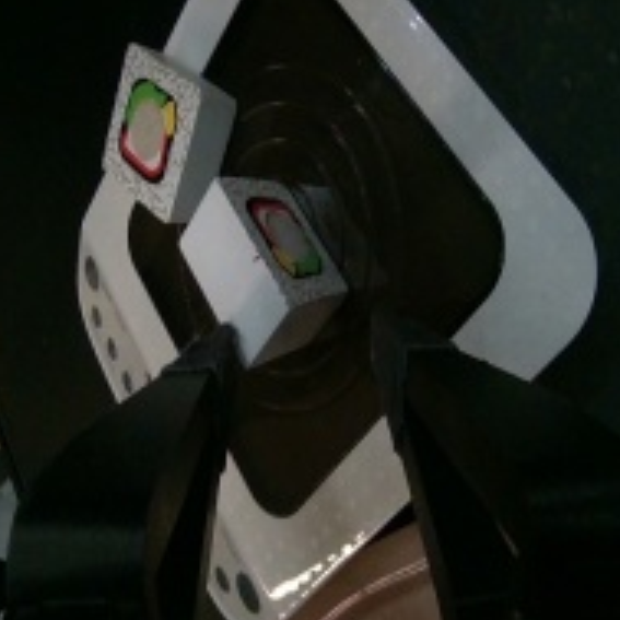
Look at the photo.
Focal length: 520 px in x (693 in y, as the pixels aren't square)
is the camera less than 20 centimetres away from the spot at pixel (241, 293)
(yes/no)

Yes

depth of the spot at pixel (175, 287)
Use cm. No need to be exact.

Estimated at 20 centimetres.

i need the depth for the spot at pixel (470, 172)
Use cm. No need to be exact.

Roughly 14 centimetres.

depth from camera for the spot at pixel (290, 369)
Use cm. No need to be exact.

18 centimetres, roughly.

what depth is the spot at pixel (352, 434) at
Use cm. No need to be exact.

Looks like 17 centimetres.

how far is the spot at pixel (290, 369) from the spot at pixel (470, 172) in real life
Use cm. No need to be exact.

Around 8 centimetres.

